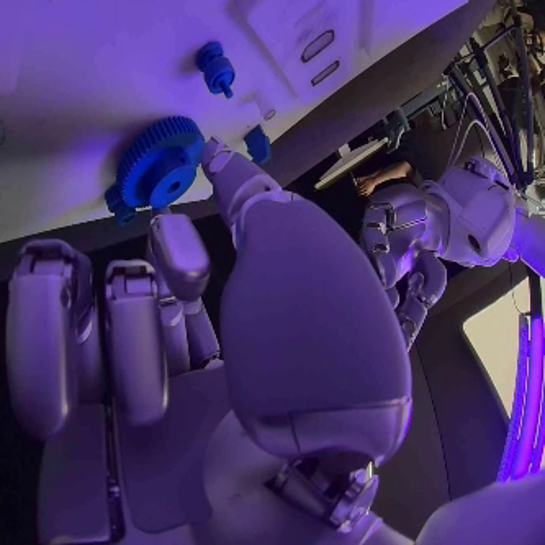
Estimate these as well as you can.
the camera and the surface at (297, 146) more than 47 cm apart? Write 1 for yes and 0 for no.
0
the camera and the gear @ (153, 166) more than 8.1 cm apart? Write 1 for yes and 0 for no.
1
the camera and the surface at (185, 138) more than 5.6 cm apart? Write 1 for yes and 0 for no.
1
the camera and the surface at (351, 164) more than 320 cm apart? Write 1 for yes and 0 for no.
0
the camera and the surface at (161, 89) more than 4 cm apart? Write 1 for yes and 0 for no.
1
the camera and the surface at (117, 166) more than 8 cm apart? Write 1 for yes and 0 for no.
1
